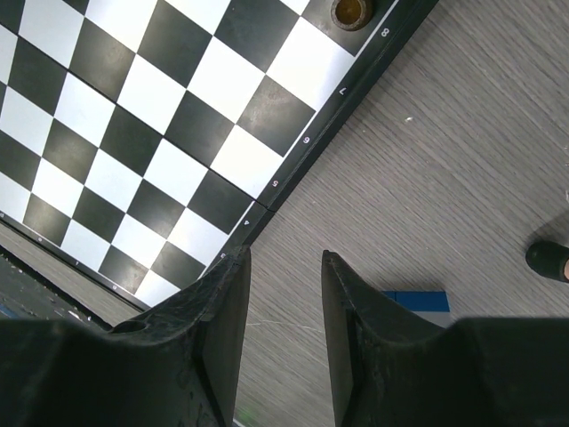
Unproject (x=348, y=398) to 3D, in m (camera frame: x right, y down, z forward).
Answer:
(0.012, 0.036, 0.074)

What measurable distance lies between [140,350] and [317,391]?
12.10 inches

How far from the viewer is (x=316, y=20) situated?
0.584 feet

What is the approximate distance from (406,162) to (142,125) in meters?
0.152

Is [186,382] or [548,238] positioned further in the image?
[548,238]

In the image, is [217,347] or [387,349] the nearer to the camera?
[387,349]

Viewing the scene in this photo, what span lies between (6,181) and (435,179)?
0.917ft

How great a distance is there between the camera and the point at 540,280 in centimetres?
23.0

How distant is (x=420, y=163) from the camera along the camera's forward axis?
21.4 cm

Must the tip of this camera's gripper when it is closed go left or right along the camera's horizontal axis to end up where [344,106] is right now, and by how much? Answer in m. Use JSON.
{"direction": "right", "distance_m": 0.031}

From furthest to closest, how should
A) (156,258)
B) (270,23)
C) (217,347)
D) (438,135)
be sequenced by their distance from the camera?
(156,258) > (438,135) > (270,23) > (217,347)

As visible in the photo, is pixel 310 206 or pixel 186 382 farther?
pixel 310 206

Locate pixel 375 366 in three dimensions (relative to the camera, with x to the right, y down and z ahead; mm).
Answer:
(12, 20, 51)

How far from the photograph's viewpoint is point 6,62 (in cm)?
22.3

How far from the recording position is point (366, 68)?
18.3cm

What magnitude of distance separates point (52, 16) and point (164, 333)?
211 mm

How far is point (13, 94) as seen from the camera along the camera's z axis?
0.760ft

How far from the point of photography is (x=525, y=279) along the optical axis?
9.13 inches

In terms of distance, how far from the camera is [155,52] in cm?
20.1

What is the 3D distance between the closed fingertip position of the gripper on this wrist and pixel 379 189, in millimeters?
100

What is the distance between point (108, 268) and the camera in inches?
11.05

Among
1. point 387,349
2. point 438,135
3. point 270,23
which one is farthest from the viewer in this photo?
point 438,135

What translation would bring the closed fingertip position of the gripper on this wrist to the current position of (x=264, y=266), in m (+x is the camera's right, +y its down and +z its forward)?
(-0.013, 0.020, 0.121)

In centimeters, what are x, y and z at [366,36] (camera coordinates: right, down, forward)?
(3.8, -8.2, 17.6)

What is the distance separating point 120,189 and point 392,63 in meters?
0.178

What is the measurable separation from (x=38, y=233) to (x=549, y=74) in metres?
0.331

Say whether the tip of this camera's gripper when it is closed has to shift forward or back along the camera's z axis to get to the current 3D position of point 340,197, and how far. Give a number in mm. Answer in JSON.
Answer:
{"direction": "forward", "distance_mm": 84}
